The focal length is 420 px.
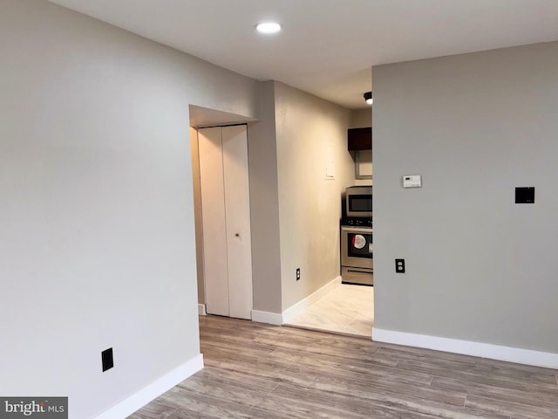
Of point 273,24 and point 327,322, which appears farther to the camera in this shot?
point 327,322

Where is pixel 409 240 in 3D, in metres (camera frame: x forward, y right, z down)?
(3.49, 1.08, 0.26)

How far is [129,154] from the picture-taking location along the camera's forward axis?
259 centimetres

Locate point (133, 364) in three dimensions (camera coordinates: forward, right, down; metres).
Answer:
(2.62, -0.90, 0.96)

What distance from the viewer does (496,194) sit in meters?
3.18

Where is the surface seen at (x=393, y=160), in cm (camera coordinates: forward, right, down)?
(349, 95, -41)

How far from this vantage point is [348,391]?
2791 millimetres

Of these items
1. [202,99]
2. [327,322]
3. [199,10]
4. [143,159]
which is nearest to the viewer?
[199,10]

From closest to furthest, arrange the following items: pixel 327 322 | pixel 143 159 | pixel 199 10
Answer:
pixel 199 10
pixel 143 159
pixel 327 322

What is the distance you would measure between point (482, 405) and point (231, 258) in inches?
99.2

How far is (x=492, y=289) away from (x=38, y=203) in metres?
3.11

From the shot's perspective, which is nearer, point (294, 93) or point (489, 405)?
point (489, 405)

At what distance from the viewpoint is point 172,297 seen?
9.66 ft

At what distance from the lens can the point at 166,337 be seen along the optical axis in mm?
2889

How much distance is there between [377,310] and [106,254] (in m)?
2.29

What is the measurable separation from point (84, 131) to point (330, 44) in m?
1.68

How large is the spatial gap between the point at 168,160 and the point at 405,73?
1992 mm

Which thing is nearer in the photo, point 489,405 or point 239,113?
point 489,405

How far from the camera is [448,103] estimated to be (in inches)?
129

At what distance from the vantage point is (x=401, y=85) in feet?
11.2

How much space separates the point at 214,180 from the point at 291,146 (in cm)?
85

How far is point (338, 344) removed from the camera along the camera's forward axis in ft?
11.8

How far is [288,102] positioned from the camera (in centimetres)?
416
